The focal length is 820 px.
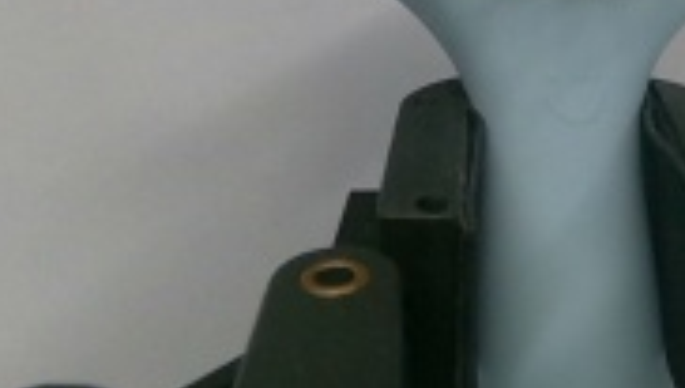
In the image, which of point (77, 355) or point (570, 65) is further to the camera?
point (77, 355)

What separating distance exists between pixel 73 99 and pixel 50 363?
0.199ft

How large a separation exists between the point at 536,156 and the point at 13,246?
119 mm

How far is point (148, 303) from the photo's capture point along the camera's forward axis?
0.163 m

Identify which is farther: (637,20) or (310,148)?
(310,148)

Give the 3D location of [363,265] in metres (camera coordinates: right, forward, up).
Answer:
(0.002, 0.075, -0.006)

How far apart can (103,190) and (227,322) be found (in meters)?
0.041

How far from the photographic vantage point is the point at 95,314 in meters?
0.163

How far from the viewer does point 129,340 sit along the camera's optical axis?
0.522ft

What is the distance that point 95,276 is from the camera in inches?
6.57

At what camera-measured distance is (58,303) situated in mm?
165

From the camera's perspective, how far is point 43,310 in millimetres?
164

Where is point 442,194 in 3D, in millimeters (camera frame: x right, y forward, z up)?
(10, 79, 0)

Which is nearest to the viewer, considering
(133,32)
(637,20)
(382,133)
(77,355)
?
(637,20)

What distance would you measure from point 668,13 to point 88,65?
14.4 centimetres

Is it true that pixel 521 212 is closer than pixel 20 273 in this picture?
Yes

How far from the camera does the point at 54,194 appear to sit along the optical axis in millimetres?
178

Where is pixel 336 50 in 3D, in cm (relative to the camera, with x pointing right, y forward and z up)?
(-0.1, 19.2, 3.4)

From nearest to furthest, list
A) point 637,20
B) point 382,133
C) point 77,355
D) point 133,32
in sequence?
point 637,20 < point 77,355 < point 382,133 < point 133,32

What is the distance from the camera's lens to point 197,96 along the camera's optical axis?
0.189 meters

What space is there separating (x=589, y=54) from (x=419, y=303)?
3.4 centimetres

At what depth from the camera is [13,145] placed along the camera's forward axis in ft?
0.609

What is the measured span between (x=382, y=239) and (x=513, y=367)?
0.86 inches
